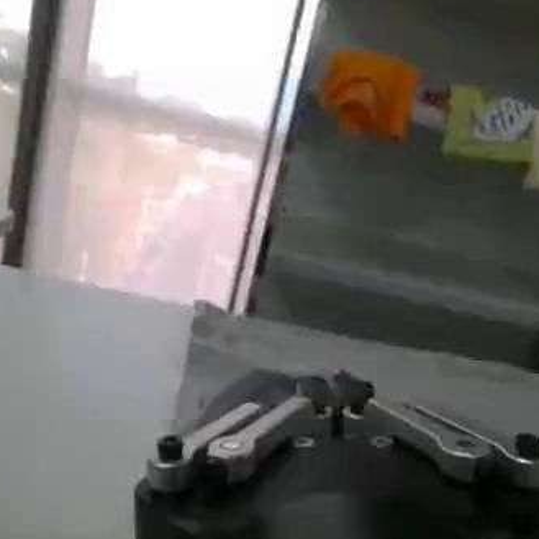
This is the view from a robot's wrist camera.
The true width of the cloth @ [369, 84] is 18.6 centimeters.
